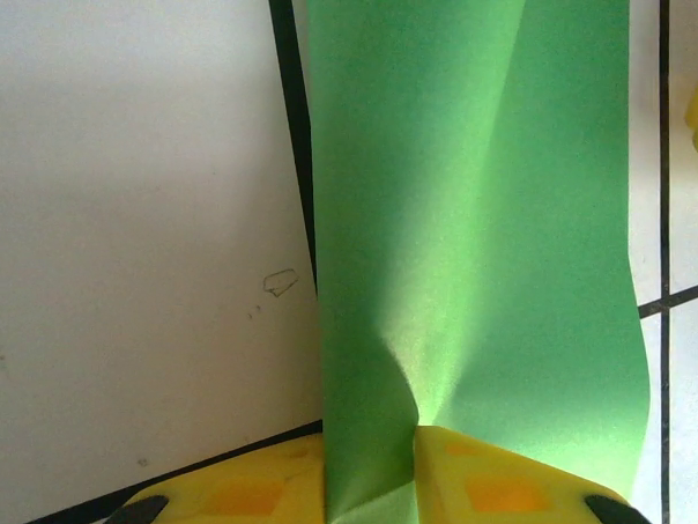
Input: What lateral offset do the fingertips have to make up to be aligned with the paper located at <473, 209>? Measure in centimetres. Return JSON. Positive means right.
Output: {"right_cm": 2.1}
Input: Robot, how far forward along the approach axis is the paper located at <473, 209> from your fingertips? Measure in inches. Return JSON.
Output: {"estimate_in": 1.0}
